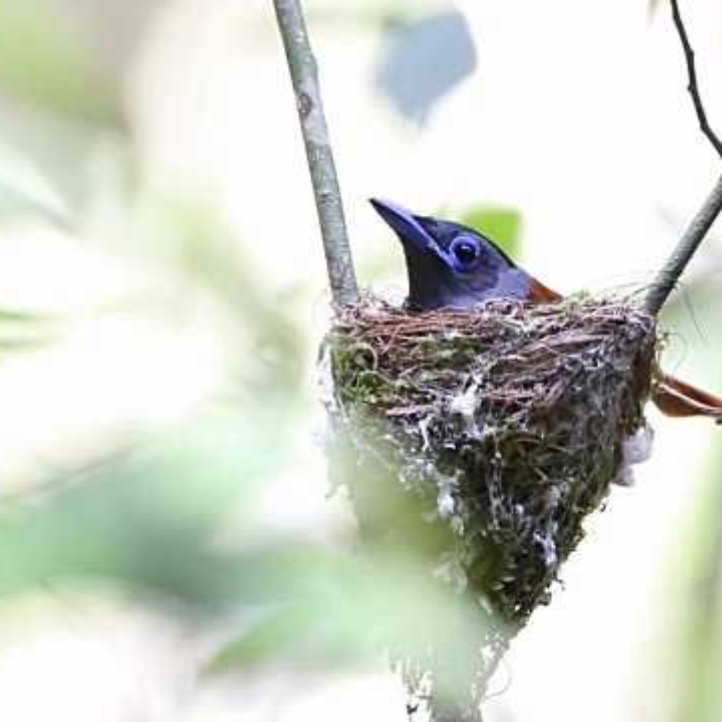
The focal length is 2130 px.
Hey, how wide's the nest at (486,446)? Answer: ~8.2 cm.
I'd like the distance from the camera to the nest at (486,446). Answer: ~43.5 cm.
